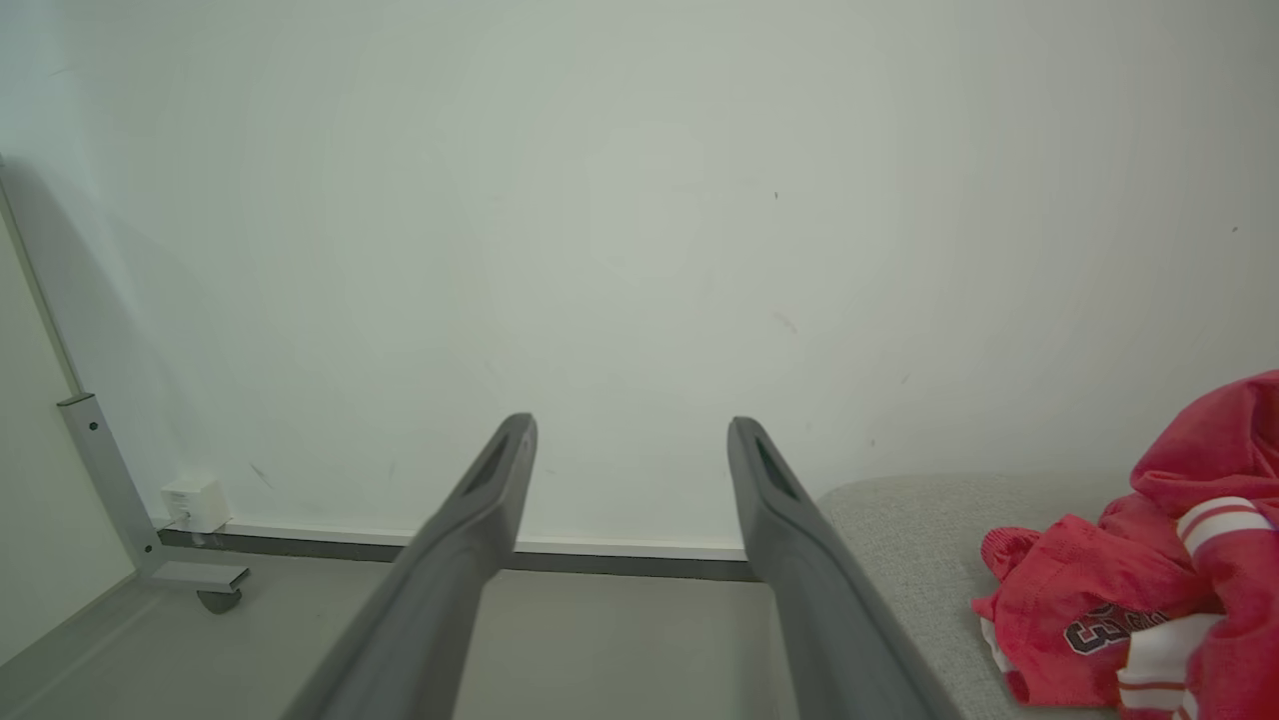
Moving the small white box near <193, 496> the greatest distance sideways to touch a side border, which border, left or right, would it touch?
Answer:
right
A hand reaching in from which edge of the photo is less likely to knock the small white box near <193, 496>, right or left?
Answer:
right
